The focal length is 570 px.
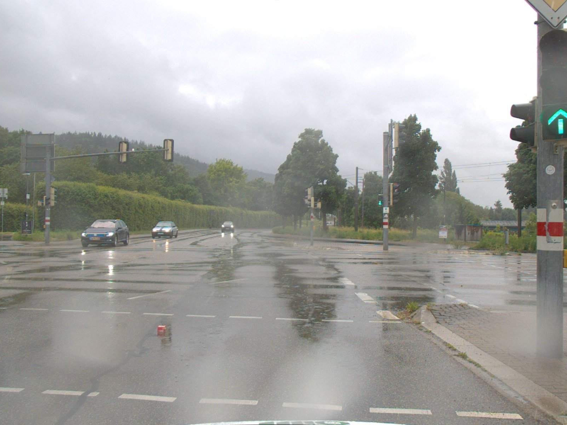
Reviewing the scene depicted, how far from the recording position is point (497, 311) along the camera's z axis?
9.58 m

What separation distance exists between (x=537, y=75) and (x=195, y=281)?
9.53 m

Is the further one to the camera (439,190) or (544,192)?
(439,190)

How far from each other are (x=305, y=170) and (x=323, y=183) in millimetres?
2057

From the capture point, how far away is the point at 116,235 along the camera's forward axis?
31337mm

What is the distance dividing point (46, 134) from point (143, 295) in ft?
97.3

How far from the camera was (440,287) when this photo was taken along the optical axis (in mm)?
13268

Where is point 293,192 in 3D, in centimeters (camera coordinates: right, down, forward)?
(89, -175, 5187)

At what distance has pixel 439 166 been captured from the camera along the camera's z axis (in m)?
45.1

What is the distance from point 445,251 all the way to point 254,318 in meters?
22.6

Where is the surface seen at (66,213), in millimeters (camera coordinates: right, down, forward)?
(-17737, 50, 46593)

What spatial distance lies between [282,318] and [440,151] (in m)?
37.7

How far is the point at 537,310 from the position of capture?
1013 centimetres

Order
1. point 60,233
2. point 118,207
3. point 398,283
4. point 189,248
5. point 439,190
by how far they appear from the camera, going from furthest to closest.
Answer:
point 118,207 > point 439,190 > point 60,233 > point 189,248 > point 398,283

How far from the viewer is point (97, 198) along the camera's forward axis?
4913 cm

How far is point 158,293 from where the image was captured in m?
11.5

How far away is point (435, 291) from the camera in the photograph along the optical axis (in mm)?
12273

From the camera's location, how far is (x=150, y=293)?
453 inches

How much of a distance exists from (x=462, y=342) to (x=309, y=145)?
149ft

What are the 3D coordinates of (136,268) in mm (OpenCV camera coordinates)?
(-4394, 1611, 17115)

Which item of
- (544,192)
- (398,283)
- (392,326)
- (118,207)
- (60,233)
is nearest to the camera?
(392,326)

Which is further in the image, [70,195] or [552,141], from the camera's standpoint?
[70,195]
